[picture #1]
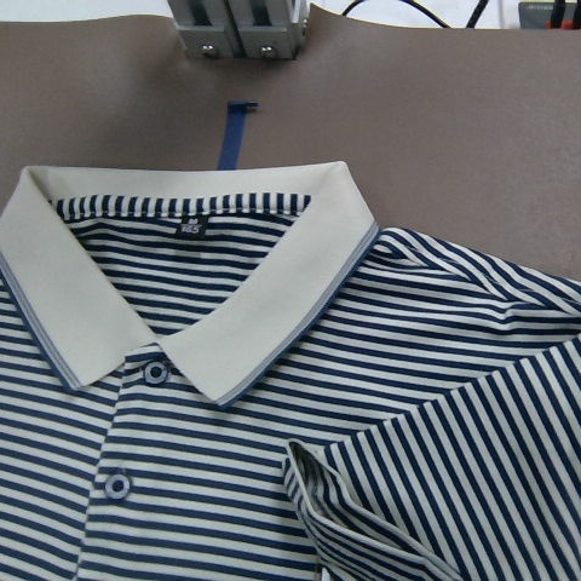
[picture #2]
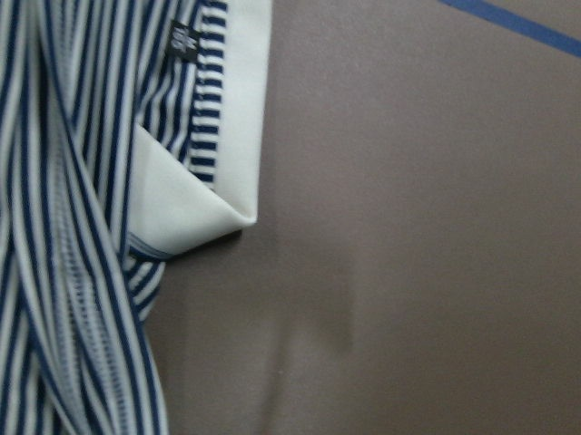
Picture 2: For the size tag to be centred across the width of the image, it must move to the right.
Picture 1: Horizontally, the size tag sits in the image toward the left.
